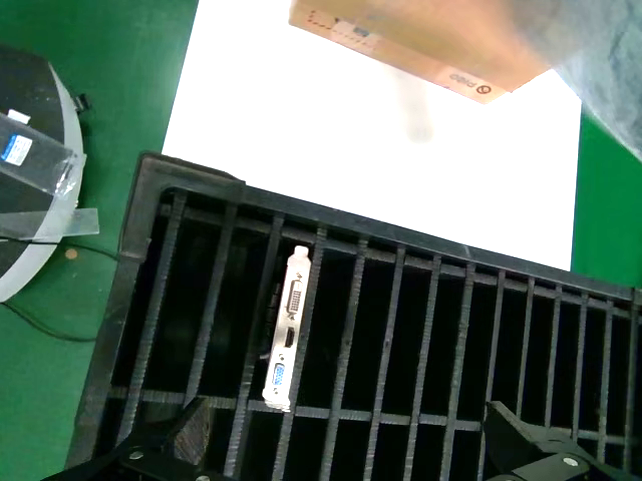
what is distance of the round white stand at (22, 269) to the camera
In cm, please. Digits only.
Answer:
80.4
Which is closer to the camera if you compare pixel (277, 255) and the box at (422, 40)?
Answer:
pixel (277, 255)
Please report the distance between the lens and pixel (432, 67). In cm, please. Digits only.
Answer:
51.3
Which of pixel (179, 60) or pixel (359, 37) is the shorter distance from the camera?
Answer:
pixel (359, 37)
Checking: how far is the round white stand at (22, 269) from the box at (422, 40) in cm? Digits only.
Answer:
86.6
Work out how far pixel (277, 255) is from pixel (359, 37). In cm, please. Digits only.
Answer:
31.5
